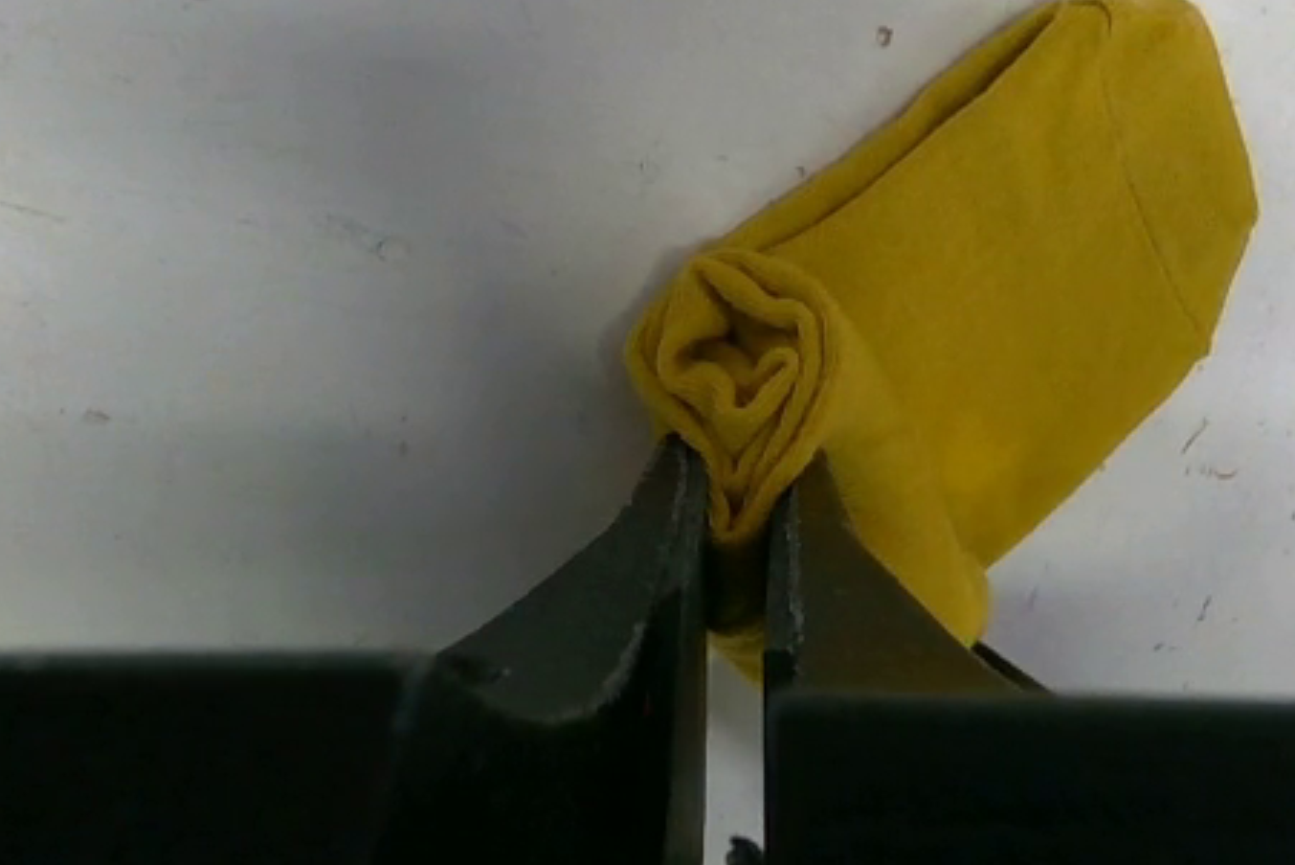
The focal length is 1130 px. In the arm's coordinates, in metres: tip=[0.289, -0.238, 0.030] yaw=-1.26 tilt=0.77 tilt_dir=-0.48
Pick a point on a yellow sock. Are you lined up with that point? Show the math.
Yellow sock: pixel (971, 303)
Spot straight below the gripper: (679, 409)
Error right in the picture ≈ 0.049 m
Error up in the picture ≈ 0.011 m
Picture right, in the arm's axes = (cos(yaw), sin(yaw)) = (cos(-1.26), sin(-1.26)) = (0.306, -0.952)
Picture up, in the arm's axes = (-sin(yaw), cos(yaw)) = (0.952, 0.306)
Move = error right × picture right + error up × picture up = 0.049 × (0.306, -0.952) + 0.011 × (0.952, 0.306) = (0.025, -0.043) m
New position = tip + move = (0.289, -0.238) + (0.025, -0.043) = (0.314, -0.281) m
Distance to move = √(0.025² + (-0.043)²) = 0.050 m
Lined up (within 0.02 m)? 0.050 ≥ 0.02, so no
